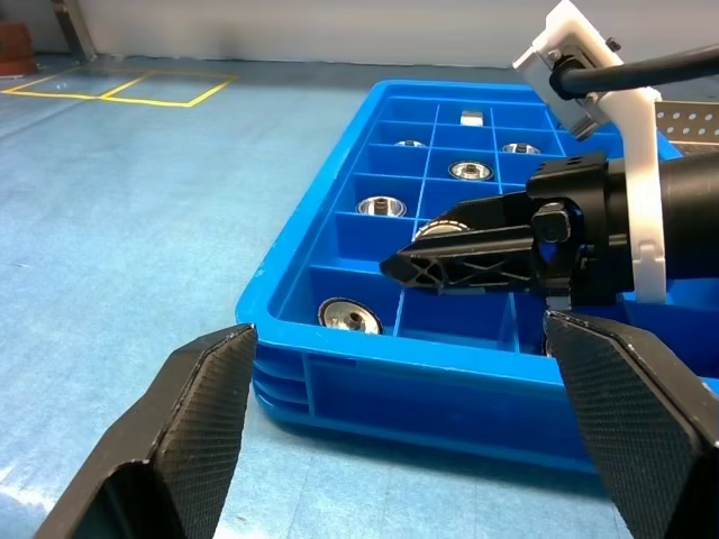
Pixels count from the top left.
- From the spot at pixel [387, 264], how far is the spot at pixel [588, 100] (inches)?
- ~4.2 inches.
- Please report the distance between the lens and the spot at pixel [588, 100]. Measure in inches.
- ~6.0 inches.
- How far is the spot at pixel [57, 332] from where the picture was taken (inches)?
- ~11.7 inches.
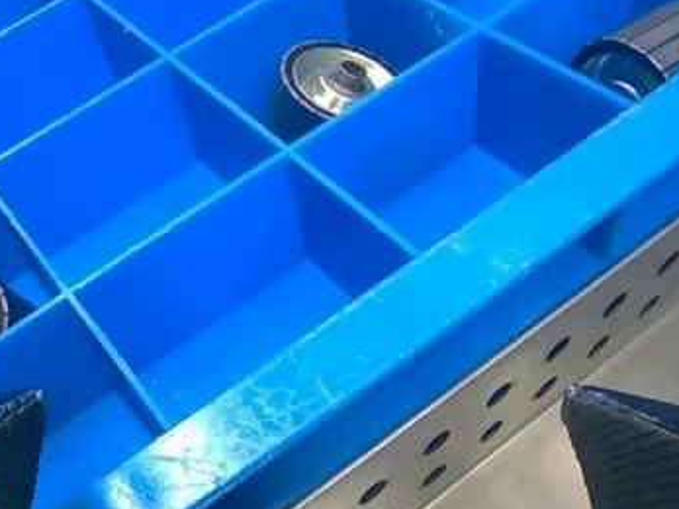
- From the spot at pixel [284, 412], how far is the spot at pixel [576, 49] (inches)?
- ~5.9 inches.
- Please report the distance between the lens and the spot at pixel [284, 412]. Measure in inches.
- ~4.5 inches.
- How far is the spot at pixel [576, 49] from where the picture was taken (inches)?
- ~8.8 inches.
